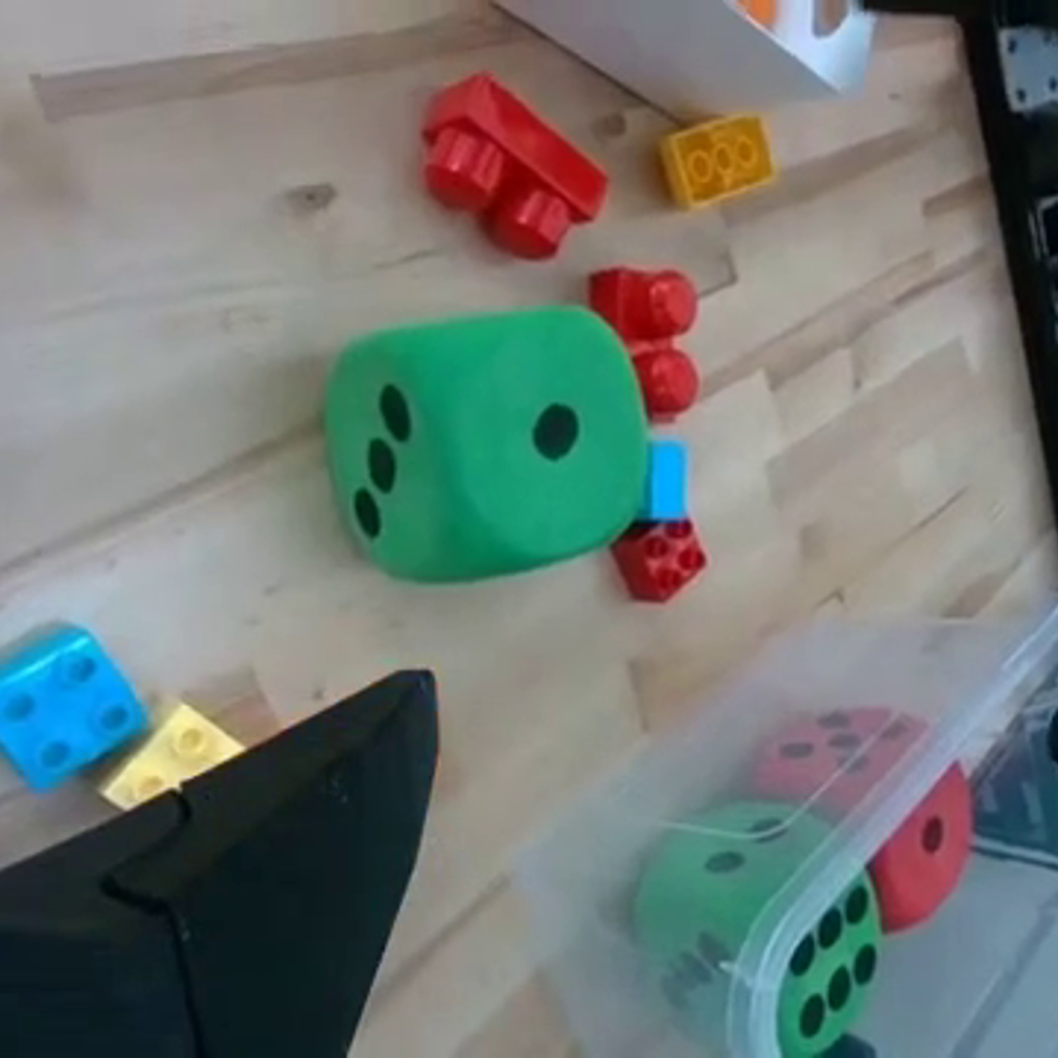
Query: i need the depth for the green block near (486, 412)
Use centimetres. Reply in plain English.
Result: From where the picture was taken, the green block near (486, 412) is about 27.5 centimetres away.
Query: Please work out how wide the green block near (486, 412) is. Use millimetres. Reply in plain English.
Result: The span of the green block near (486, 412) from edge to edge is 103 millimetres.
